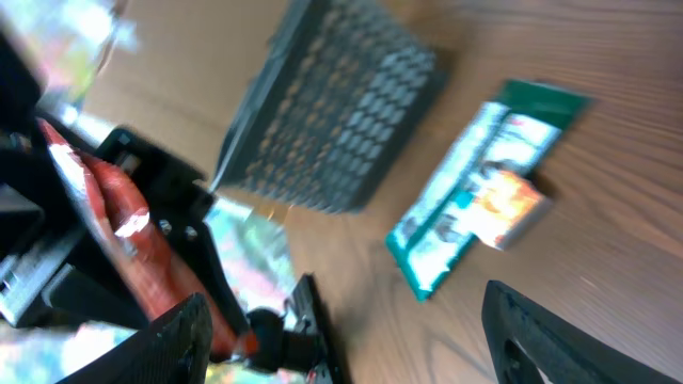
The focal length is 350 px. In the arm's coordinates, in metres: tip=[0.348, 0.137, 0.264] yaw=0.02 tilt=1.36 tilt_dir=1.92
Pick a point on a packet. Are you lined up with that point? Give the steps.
Packet: pixel (111, 230)
Going straight down, the gripper lands: below the image
Offset right in the image: about -0.073 m
Offset up in the image: about 0.045 m
Image right, in the arm's axes = (cos(yaw), sin(yaw)) = (cos(0.02), sin(0.02)) = (1.000, 0.020)
Image up, in the arm's axes = (-sin(yaw), cos(yaw)) = (-0.020, 1.000)
Move = offset right * image right + offset up * image up = -0.073 * (1.000, 0.020) + 0.045 * (-0.020, 1.000) = (-0.074, 0.044) m
Goal = tip + move = (0.348, 0.137) + (-0.074, 0.044) = (0.274, 0.181) m
Length of the move = sqrt((-0.074)^2 + 0.044^2) = 0.086 m
Lined up (within 0.02 m)? 0.086 >= 0.02, so no
